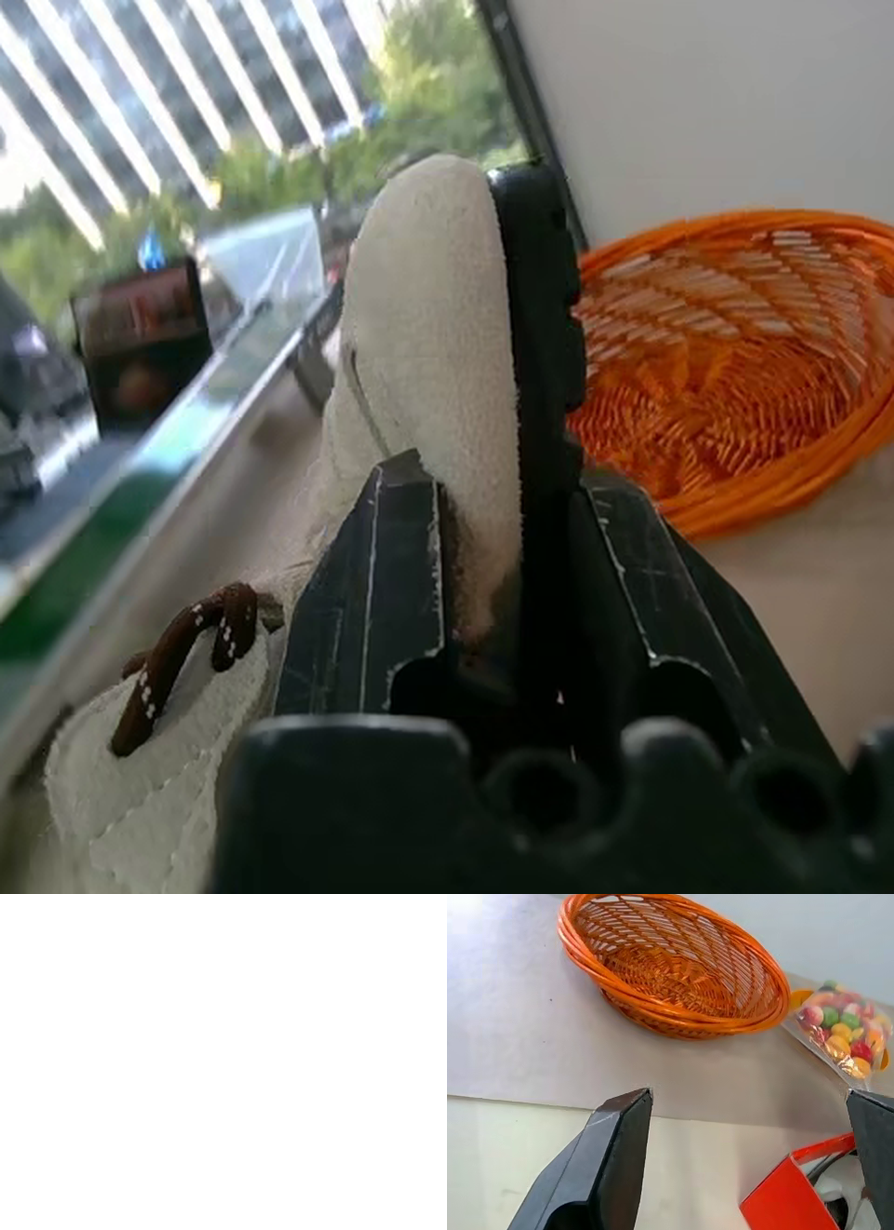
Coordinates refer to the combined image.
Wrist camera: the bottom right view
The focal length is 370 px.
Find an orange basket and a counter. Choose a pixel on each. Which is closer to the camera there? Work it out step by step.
Orange basket: at (673, 957), depth: about 42.3 cm
Counter: at (507, 1019), depth: about 28.6 cm
Comparison: 28.6 < 42.3
Answer: counter
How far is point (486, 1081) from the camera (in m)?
0.244
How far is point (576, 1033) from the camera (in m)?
0.307
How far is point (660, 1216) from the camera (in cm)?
23.7
